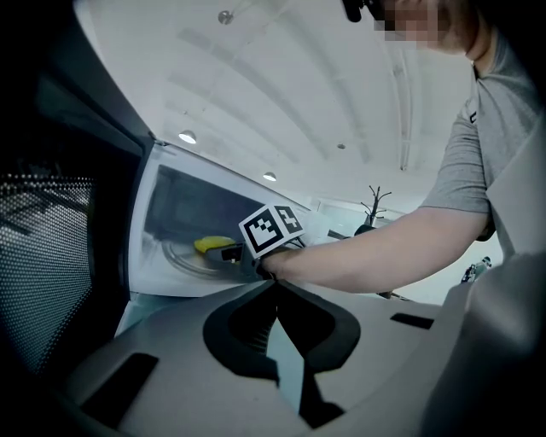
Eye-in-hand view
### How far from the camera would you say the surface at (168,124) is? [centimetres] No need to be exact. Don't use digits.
Three hundred twenty-nine centimetres

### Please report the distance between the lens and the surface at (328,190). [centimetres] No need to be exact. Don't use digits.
Four hundred thirty-seven centimetres

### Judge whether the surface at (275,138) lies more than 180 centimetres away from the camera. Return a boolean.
True

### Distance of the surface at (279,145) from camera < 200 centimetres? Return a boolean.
False

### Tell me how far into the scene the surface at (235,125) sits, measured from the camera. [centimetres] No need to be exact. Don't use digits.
Three hundred fifty-nine centimetres

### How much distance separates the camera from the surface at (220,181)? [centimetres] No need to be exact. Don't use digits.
Eighteen centimetres

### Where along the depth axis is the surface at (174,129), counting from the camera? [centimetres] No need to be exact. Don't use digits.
Three hundred fifty-nine centimetres

